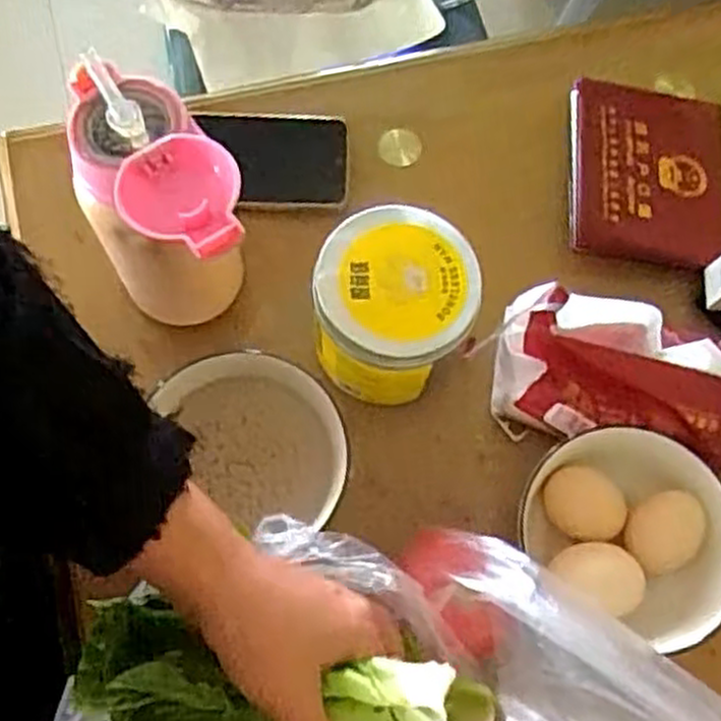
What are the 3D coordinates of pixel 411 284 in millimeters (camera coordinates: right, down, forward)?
(29, -44, 460)

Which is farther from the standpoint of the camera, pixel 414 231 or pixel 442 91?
pixel 442 91

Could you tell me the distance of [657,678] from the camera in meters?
0.40

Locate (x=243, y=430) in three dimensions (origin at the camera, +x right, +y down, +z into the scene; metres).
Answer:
(-0.071, 0.042, 0.486)

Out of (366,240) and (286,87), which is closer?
(366,240)

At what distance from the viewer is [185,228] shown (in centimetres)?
37.2

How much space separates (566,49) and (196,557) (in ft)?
1.64

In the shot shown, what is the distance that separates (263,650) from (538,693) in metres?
0.16

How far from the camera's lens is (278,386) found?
485 millimetres

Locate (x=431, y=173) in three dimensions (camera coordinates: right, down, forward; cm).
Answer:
(5.4, -14.2, 61.0)

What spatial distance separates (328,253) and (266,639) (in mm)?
224

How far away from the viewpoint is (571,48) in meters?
0.63

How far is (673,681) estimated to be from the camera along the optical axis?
39.6 centimetres

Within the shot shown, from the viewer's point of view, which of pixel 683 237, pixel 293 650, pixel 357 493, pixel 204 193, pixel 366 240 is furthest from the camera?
pixel 683 237

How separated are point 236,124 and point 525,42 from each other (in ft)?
0.80

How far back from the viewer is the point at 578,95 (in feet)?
2.00

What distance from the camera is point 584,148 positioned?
23.43 inches

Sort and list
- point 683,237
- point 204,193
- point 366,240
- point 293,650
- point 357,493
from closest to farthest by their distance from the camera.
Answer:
point 293,650 → point 204,193 → point 366,240 → point 357,493 → point 683,237

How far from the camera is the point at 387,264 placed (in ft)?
1.51

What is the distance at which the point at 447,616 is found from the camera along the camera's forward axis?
17.24 inches

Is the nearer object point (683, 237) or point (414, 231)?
point (414, 231)

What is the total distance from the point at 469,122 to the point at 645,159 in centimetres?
13.3

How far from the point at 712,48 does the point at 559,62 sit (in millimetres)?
134
